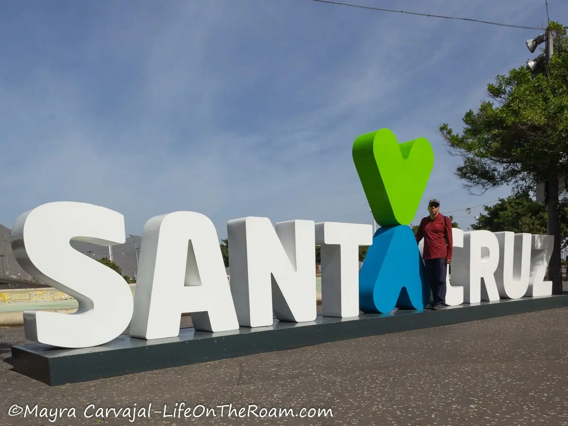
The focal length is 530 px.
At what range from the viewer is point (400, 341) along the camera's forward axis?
22.0 ft

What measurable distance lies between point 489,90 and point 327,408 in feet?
38.1

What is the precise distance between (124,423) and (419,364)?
9.73 feet

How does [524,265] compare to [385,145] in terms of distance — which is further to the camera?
[524,265]

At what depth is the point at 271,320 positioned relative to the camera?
6.56 m

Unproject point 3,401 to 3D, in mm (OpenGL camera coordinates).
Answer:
(-2304, -1543, -4328)

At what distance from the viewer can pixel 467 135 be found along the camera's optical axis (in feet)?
46.9

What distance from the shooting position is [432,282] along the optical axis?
847 cm

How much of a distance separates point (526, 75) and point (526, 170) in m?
2.26

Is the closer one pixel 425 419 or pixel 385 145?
pixel 425 419

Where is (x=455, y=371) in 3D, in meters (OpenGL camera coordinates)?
(1.60, -1.49, -4.95)

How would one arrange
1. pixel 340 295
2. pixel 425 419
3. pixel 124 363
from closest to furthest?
pixel 425 419
pixel 124 363
pixel 340 295

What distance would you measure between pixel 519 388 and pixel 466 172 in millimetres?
11742

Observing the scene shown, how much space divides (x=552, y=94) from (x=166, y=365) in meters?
10.5

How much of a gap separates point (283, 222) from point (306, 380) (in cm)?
269

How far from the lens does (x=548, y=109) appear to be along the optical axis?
11273 mm

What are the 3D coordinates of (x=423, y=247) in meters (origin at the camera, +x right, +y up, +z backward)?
(2.24, -0.56, -8.46)

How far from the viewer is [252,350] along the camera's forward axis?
5.98m

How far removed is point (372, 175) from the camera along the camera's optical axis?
321 inches

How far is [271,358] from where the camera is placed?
578 centimetres

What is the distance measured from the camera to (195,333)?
6.08 m

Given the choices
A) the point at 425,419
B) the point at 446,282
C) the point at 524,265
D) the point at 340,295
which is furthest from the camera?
the point at 524,265

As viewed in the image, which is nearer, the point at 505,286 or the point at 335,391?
the point at 335,391
